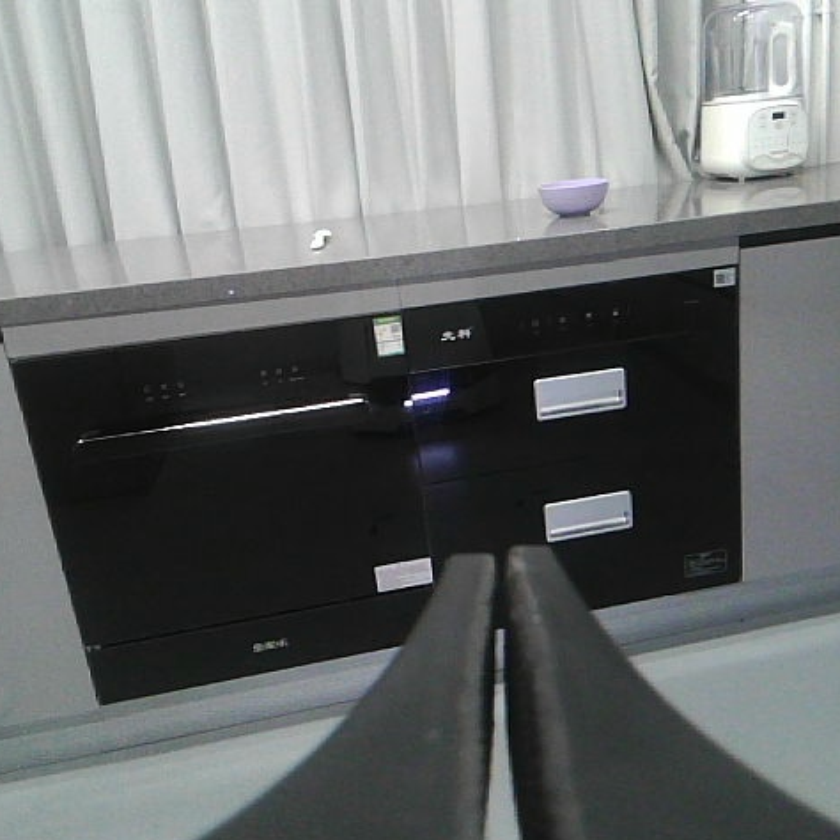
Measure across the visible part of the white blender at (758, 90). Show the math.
True size ≈ 22.6 cm
Edge pixels: (704, 90), (801, 90)
Size in pixels = 801 - 704 = 97 px
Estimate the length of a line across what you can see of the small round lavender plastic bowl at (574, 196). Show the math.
True size ≈ 11.5 cm
Edge pixels: (541, 196), (605, 196)
Size in pixels = 605 - 541 = 64 px
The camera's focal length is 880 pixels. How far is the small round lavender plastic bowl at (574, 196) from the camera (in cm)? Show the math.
Depth = focal length · true size / size in pixels = 880 · 11.5 / 64 = 158.1 cm
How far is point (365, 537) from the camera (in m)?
1.515
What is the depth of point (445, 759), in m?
0.070
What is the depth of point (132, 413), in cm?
136.7
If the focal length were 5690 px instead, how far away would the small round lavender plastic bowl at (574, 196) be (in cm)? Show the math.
Depth = focal length · true size / size in pixels = 5690 · 11.5 / 64 = 1022.4 cm
